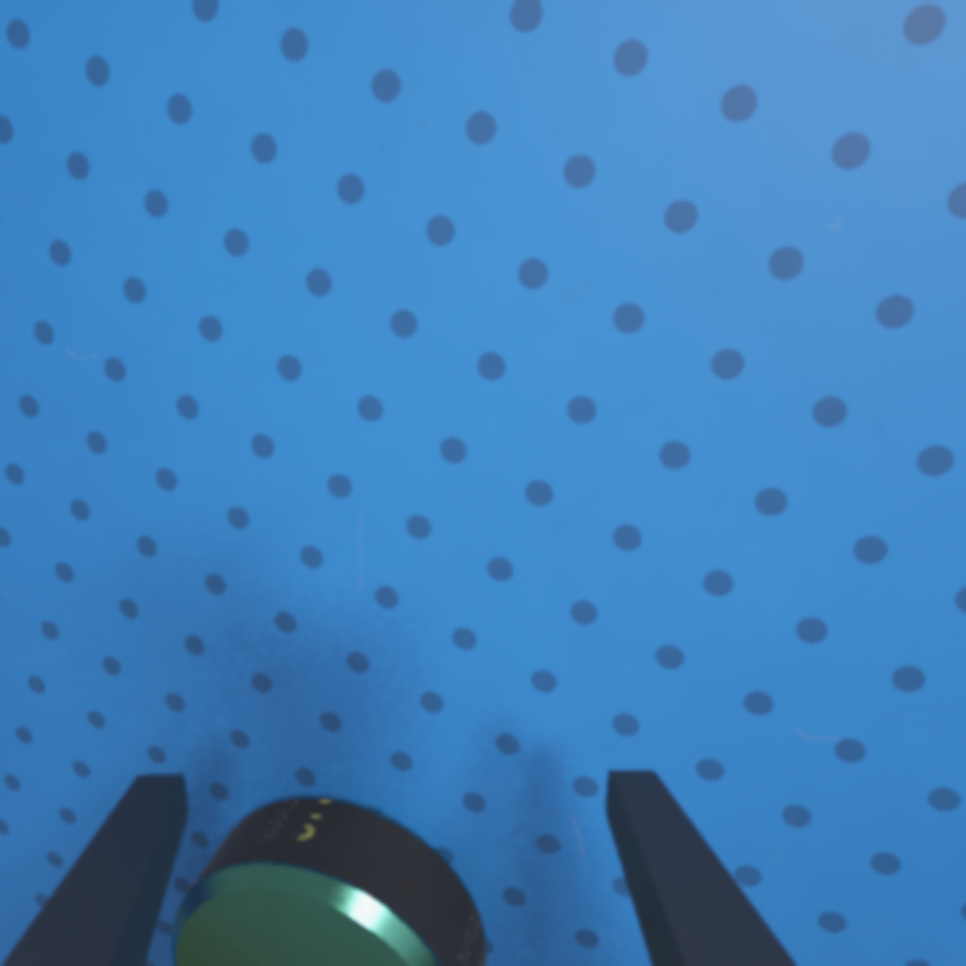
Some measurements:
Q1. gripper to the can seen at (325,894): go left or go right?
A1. Left

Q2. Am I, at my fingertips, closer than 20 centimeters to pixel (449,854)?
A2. Yes

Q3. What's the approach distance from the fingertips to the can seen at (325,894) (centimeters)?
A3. Approx. 5.7 centimeters

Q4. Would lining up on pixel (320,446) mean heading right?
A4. No

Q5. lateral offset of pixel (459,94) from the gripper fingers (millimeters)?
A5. 13 millimeters right

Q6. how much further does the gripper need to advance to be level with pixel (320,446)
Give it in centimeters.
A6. Approx. 9.2 centimeters

